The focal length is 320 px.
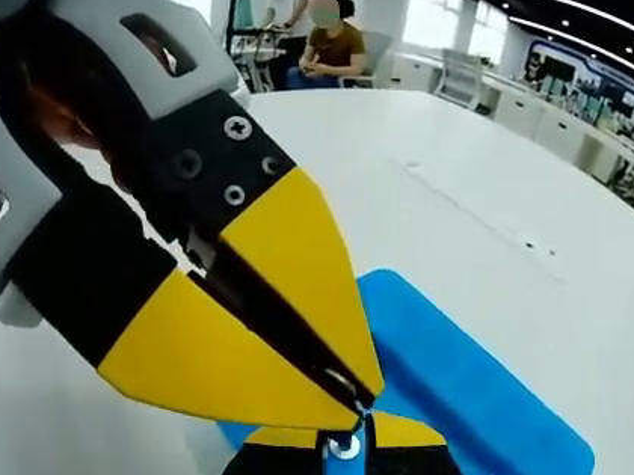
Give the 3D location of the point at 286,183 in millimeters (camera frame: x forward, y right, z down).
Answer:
(58, -6, -10)

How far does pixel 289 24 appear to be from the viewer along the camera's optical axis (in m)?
2.02

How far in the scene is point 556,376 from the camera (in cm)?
17.9

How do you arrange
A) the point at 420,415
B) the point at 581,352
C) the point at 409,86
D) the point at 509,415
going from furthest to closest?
the point at 409,86 → the point at 581,352 → the point at 420,415 → the point at 509,415

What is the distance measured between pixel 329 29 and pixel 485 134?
156.3 cm

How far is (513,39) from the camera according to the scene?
4246 mm

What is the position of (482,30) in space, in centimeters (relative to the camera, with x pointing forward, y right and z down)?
(418.2, 278.0, -371.0)

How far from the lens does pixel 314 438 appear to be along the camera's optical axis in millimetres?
78

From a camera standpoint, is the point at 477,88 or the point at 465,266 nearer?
the point at 465,266

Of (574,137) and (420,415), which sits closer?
(420,415)

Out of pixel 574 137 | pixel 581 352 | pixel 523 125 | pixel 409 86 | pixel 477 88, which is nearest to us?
pixel 581 352

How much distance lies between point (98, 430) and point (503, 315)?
1.017ft

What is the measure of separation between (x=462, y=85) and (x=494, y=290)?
2.69m

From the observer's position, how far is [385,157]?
45.5 centimetres

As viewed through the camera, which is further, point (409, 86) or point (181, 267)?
point (409, 86)

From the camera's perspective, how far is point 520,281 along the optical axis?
0.26m

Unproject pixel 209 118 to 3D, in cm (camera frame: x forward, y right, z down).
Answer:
(5.6, -2.1, -2.3)

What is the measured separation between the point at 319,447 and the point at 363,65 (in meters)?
2.16

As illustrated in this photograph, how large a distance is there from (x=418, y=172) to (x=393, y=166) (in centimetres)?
3.7

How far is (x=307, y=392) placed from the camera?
2.10 inches

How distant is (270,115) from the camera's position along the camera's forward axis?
57.2cm

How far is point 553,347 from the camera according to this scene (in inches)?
7.93

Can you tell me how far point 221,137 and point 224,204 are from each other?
1.4 cm
